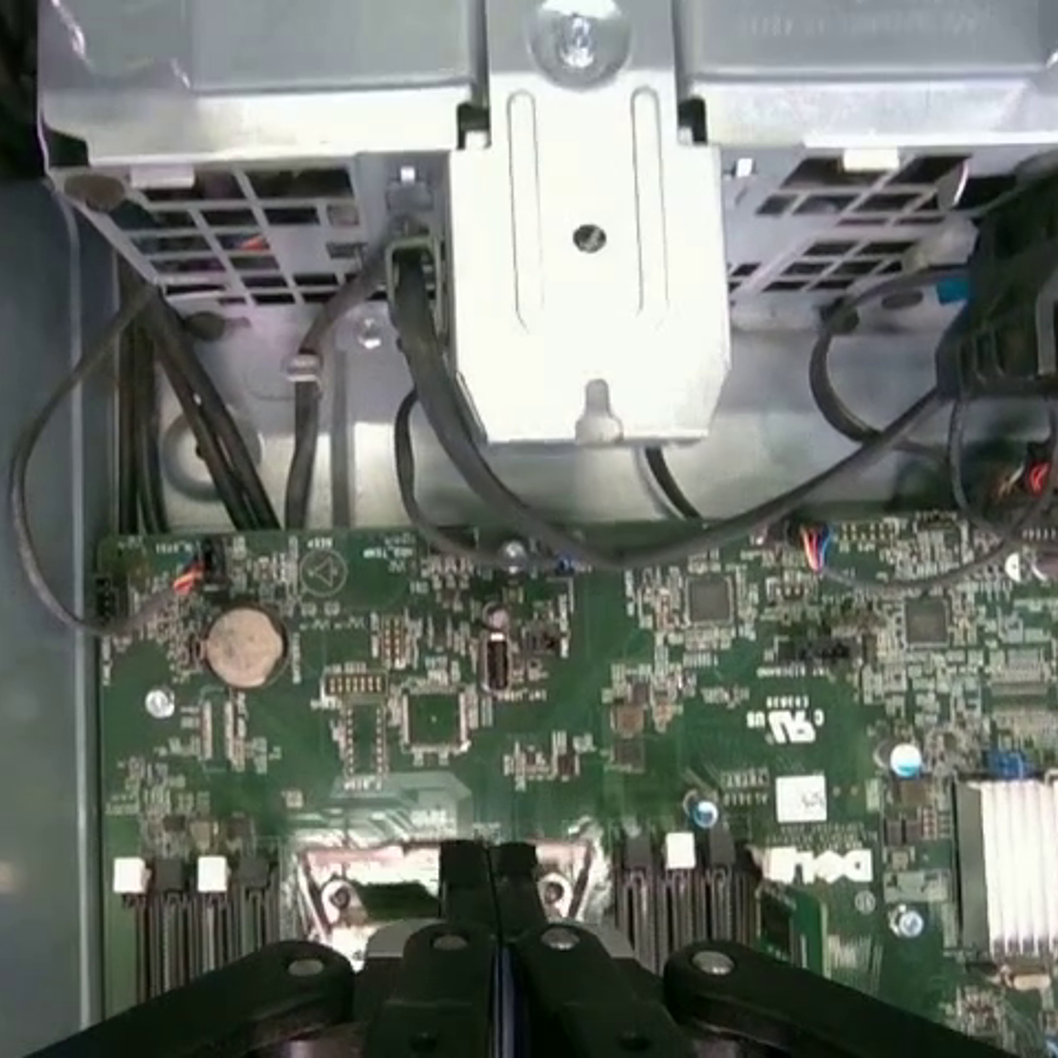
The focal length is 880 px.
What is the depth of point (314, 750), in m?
0.229
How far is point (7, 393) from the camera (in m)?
0.191
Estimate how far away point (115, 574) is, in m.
0.230
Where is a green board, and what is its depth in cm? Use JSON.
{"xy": [730, 704], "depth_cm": 23.0}
